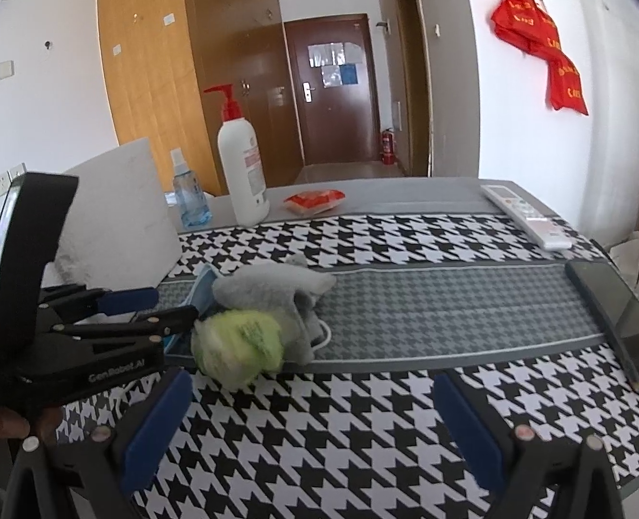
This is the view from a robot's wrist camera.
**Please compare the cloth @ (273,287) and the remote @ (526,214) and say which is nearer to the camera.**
The cloth is closer to the camera.

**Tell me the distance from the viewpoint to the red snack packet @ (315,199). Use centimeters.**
Depth: 38.8 centimeters.

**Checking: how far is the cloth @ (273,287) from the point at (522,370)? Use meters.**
The distance is about 0.180 meters.

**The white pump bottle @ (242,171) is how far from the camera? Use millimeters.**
Estimated at 359 millimeters.

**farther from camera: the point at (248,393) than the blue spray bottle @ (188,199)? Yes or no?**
No.

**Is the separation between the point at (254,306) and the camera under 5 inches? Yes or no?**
No.

